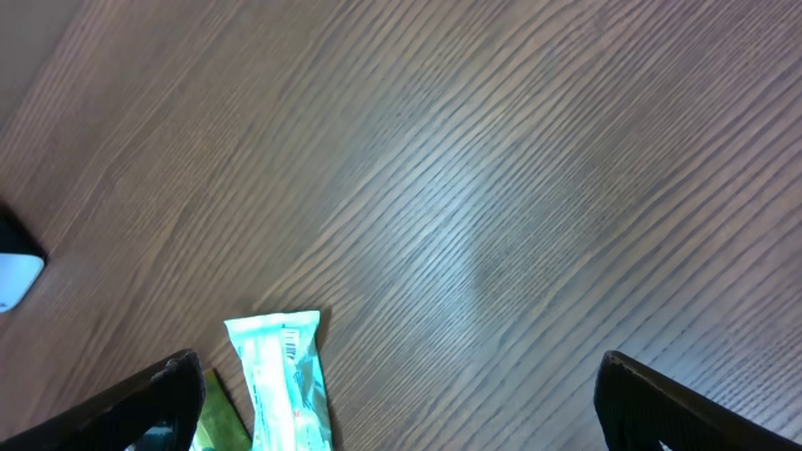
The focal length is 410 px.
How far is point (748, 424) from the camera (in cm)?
6.1
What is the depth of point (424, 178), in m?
0.327
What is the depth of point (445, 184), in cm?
32.2
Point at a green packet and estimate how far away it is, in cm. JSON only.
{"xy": [271, 337], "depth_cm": 33.2}
